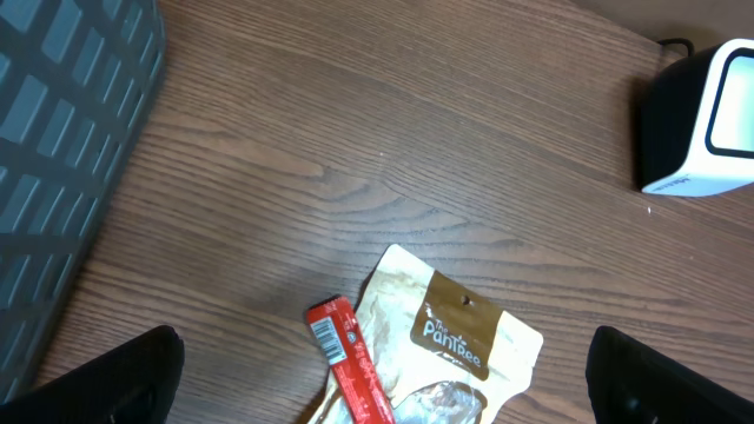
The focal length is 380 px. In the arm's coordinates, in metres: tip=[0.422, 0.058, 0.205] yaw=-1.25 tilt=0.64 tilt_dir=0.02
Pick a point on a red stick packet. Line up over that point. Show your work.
Red stick packet: pixel (331, 317)
Going straight down, the gripper lands at: (318, 296)
Offset right in the image ≈ 0.009 m
Offset up in the image ≈ -0.015 m
Image right, in the arm's axes = (cos(yaw), sin(yaw)) = (cos(-1.25), sin(-1.25)) = (0.315, -0.949)
Image up, in the arm's axes = (-sin(yaw), cos(yaw)) = (0.949, 0.315)
Move = offset right × image right + offset up × image up = 0.009 × (0.315, -0.949) + (-0.015) × (0.949, 0.315) = (-0.011, -0.013) m
Goal = tip + move = (0.422, 0.058) + (-0.011, -0.013) = (0.411, 0.045) m
Length of the move = √((-0.011)² + (-0.013)²) = 0.017 m
Already lined up (within 0.02 m)? 0.017 < 0.02, so yes
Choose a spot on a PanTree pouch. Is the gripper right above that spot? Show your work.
PanTree pouch: pixel (454, 351)
Going straight down, the gripper lands at: (318, 296)
Offset right in the image ≈ 0.101 m
Offset up in the image ≈ -0.040 m
Image right, in the arm's axes = (cos(yaw), sin(yaw)) = (cos(-1.25), sin(-1.25)) = (0.315, -0.949)
Image up, in the arm's axes = (-sin(yaw), cos(yaw)) = (0.949, 0.315)
Move = offset right × image right + offset up × image up = 0.101 × (0.315, -0.949) + (-0.040) × (0.949, 0.315) = (-0.006, -0.108) m
Goal = tip + move = (0.422, 0.058) + (-0.006, -0.108) = (0.416, -0.050) m
Length of the move = √((-0.006)² + (-0.108)²) = 0.108 m
Lined up (within 0.02 m)? 0.108 ≥ 0.02, so no
